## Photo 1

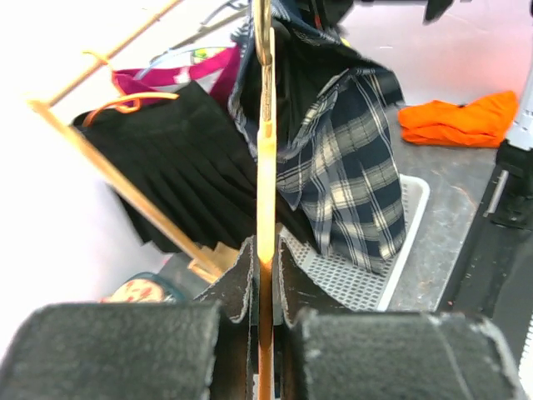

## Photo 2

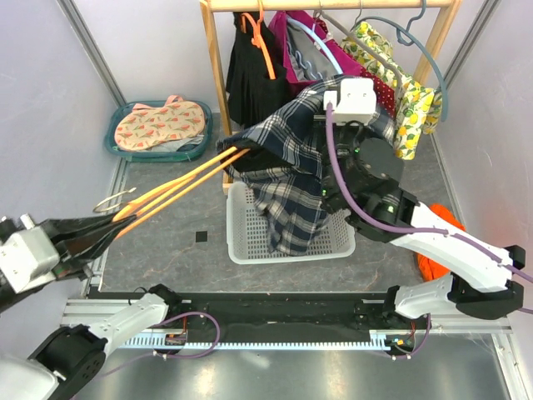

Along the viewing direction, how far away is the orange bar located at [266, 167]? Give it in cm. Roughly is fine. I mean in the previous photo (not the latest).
12 cm, roughly.
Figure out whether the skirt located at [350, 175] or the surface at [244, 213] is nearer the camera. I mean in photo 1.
The skirt located at [350, 175], I think.
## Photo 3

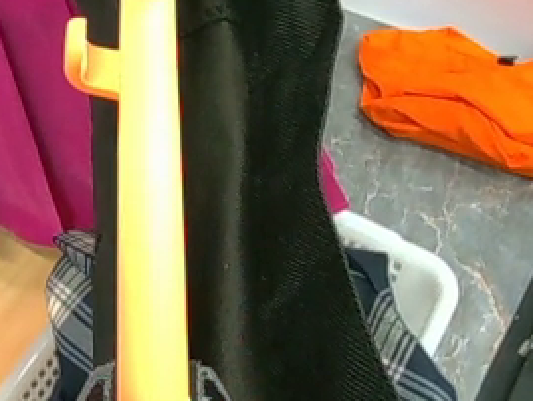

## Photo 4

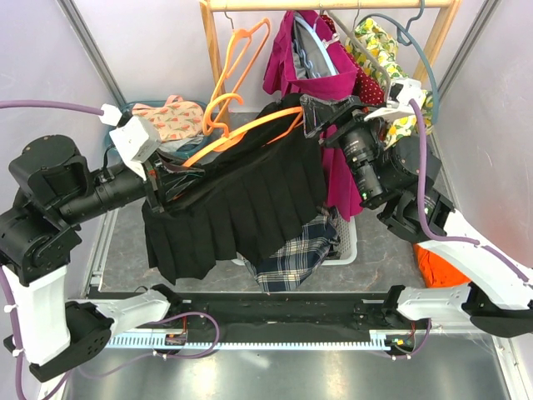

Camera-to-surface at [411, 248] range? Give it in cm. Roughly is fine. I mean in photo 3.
It's roughly 64 cm from the lens.
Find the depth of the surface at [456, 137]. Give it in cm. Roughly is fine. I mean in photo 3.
I'd estimate 83 cm.
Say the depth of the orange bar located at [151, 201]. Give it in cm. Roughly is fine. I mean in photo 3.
13 cm.
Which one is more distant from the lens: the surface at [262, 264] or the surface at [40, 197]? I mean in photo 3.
Probably the surface at [40, 197].
